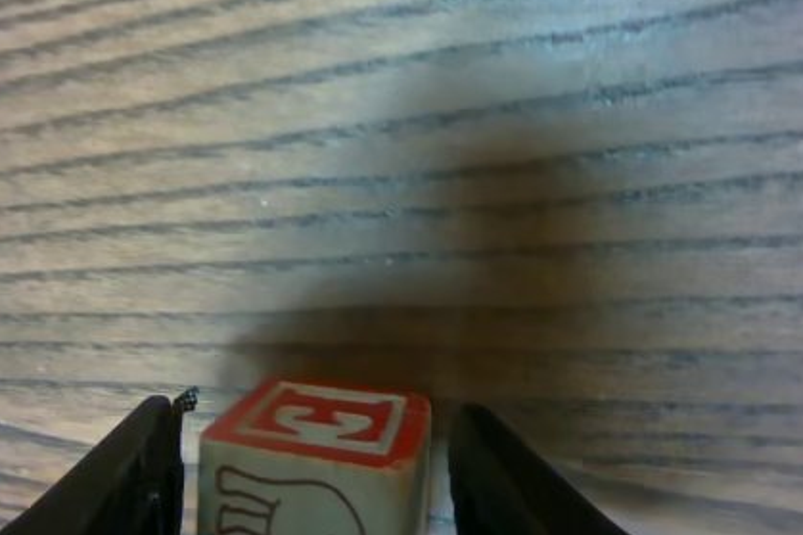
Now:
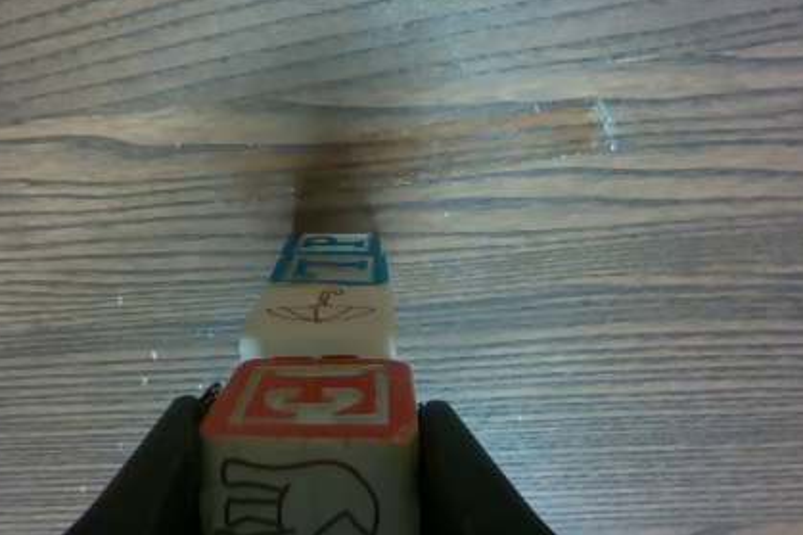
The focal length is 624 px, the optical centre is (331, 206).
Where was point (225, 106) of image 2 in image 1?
out of view
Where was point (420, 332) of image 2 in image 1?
out of view
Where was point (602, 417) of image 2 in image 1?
out of view
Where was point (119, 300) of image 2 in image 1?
out of view
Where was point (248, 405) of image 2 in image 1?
on the gripper
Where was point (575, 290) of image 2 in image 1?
out of view
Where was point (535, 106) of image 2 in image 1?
hidden
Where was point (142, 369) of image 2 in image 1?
out of view
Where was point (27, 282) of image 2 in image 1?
out of view
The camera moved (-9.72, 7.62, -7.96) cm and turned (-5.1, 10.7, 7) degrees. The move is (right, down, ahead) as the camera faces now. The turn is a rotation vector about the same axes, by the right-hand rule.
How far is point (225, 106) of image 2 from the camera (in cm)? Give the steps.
Match in image 1: out of view, so can't triangulate
Estimated depth ≈ 20.2 cm
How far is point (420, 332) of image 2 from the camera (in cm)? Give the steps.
Match in image 1: out of view, so can't triangulate
Estimated depth ≈ 21.1 cm
